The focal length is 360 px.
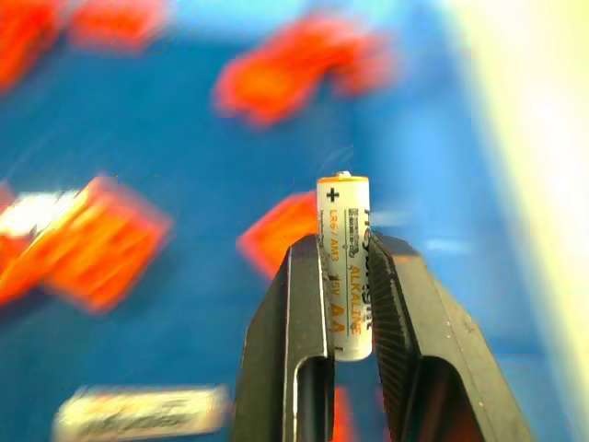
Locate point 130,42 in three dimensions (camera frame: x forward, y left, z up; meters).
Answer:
(0.181, 0.081, 0.090)

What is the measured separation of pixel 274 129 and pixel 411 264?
0.119 m

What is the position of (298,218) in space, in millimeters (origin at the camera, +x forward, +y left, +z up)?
(158, -4, 1)

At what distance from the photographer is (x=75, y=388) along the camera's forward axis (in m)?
0.118

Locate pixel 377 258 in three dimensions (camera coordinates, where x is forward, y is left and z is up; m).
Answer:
(0.083, -0.020, -0.009)

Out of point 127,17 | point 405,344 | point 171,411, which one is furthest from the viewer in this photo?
point 127,17

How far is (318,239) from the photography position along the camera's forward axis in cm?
9.4

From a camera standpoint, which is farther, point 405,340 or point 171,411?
point 171,411

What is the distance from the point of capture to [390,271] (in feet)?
0.243

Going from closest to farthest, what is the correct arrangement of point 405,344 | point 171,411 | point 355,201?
point 405,344, point 355,201, point 171,411

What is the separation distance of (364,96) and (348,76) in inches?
0.56

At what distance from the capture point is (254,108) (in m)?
0.178

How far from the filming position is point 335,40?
0.197 m

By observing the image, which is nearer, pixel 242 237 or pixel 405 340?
pixel 405 340

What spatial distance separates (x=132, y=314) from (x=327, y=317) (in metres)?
0.093

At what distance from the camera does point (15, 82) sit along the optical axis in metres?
0.160

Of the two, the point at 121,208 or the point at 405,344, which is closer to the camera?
the point at 405,344

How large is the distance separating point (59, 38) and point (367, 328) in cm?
19.0

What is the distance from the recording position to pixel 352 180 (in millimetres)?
93

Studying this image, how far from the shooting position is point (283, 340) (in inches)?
2.42

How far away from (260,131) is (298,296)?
0.397 feet

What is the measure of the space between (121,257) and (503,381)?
4.92 inches

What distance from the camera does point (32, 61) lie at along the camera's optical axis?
16.6 centimetres
